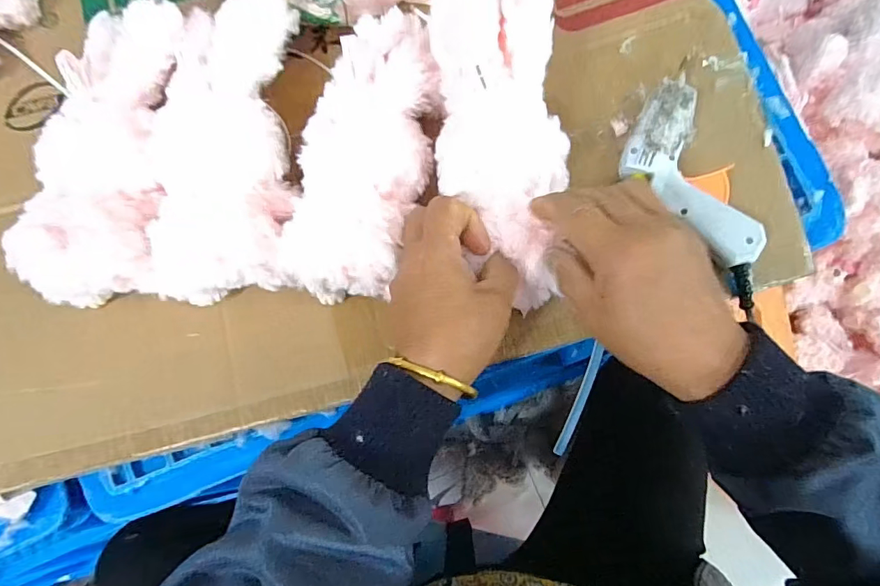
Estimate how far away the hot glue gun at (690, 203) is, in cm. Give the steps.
Edges: (644, 104), (751, 320)
True size ~ 17.5 cm
Size in pixels = sqrt((751 - 644)**2 + (320 - 104)**2) = 241 px
Focal length ~ 470 px
Distance from the camera = focal length * true size / size in pixels = 470 * 17.5 / 241 = 34.1 cm
